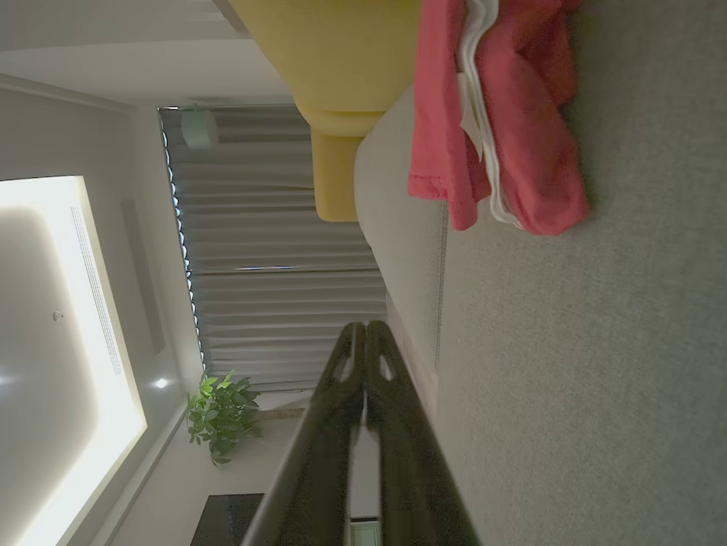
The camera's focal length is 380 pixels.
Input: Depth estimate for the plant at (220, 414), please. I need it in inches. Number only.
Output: 134.1
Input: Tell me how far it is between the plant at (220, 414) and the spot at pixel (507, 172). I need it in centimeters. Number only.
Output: 377.6
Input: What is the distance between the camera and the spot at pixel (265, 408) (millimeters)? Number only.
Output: 3849
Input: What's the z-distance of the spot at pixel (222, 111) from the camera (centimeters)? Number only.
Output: 350.6
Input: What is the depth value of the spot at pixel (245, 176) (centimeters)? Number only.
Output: 367.0
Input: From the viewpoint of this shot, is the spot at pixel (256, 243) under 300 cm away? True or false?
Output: false
